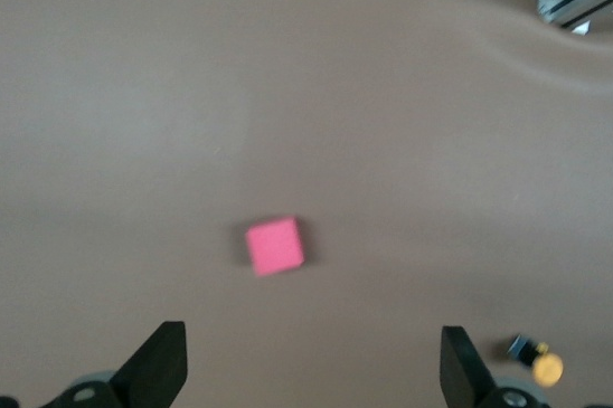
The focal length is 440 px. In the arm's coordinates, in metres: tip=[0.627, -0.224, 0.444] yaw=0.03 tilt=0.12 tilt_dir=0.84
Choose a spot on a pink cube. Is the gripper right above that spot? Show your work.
Pink cube: at (274, 245)
Spot straight below the gripper: (309, 229)
Offset right in the image ≈ -0.044 m
Offset up in the image ≈ -0.013 m
Image right, in the arm's axes = (cos(yaw), sin(yaw)) = (cos(0.03), sin(0.03)) = (1.000, 0.030)
Image up, in the arm's axes = (-sin(yaw), cos(yaw)) = (-0.030, 1.000)
Move = offset right × image right + offset up × image up = -0.044 × (1.000, 0.030) + (-0.013) × (-0.030, 1.000) = (-0.044, -0.014) m
Goal = tip + move = (0.627, -0.224) + (-0.044, -0.014) = (0.583, -0.238) m
Length of the move = √((-0.044)² + (-0.014)²) = 0.046 m
Lined up (within 0.02 m)? 0.046 ≥ 0.02, so no
